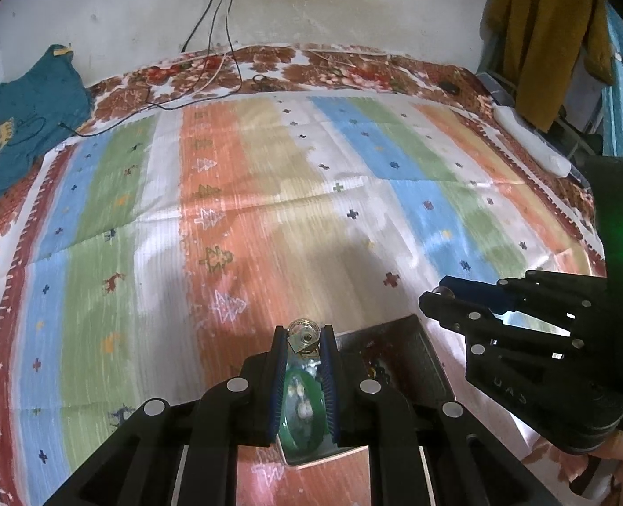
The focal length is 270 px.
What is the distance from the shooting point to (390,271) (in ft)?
1.042

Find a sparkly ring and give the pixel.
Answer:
(305, 334)

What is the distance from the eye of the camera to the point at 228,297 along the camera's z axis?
0.277 metres

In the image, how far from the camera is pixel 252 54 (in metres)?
0.725

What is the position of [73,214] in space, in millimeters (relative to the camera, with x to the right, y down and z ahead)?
(-397, -73, 318)

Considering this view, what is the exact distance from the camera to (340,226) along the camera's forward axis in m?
0.358

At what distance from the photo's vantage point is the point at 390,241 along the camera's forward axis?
1.150 feet

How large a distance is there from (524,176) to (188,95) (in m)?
0.985

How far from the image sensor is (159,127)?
1.570ft

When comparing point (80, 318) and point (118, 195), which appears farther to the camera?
point (118, 195)

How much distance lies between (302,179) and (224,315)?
9.48 inches

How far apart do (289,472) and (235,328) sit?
151 millimetres

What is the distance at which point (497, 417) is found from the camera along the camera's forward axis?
19.6 cm

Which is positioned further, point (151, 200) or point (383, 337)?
point (151, 200)

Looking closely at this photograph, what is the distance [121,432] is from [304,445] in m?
0.196

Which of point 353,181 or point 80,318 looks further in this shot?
point 353,181

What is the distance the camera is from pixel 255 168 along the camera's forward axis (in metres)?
0.416

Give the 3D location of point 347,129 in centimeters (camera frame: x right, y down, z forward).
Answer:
(7.9, -26.4, 53.3)
